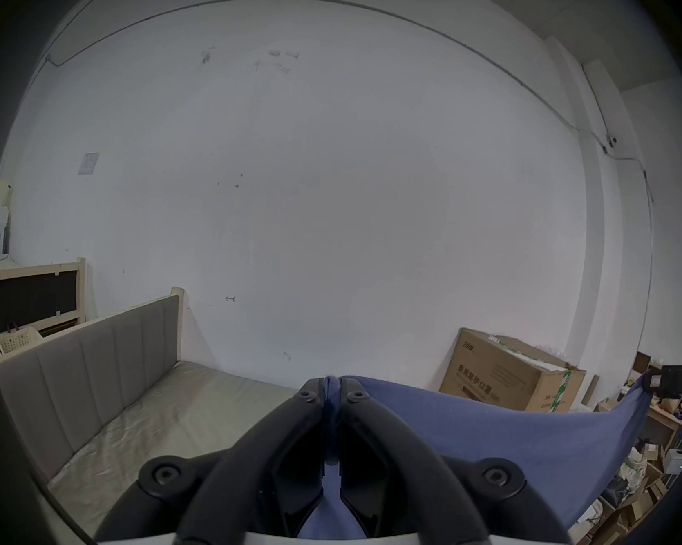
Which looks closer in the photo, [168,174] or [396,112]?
[168,174]

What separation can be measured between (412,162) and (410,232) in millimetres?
372

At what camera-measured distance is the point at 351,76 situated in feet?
3.315

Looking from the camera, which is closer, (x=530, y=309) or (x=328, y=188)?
(x=328, y=188)

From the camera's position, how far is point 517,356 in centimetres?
78.0

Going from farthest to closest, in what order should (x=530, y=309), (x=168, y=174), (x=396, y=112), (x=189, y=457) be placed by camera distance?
1. (x=530, y=309)
2. (x=396, y=112)
3. (x=168, y=174)
4. (x=189, y=457)

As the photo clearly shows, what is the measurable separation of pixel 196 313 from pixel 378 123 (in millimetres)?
1360

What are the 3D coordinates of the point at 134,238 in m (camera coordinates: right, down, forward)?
(-1.133, -0.202, 0.934)

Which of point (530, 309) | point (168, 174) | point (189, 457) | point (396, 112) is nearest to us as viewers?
point (189, 457)

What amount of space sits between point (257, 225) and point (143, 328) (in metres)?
0.676

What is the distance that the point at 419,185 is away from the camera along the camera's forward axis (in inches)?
43.51

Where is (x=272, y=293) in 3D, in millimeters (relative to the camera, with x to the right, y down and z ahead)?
(-322, 98, 1061)

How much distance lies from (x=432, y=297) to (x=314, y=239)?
676mm

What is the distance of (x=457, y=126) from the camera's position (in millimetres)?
1100

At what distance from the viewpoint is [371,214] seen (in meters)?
1.089

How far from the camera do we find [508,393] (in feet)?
2.382

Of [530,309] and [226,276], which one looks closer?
[226,276]

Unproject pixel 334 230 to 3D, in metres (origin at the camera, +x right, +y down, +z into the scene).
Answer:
(-0.028, -0.199, 1.074)

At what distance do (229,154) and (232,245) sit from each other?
0.471 meters

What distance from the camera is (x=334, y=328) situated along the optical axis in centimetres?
111.1

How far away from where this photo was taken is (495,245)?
3.899 feet

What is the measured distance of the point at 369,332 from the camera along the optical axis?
1.135 metres

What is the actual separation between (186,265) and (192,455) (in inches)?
34.03
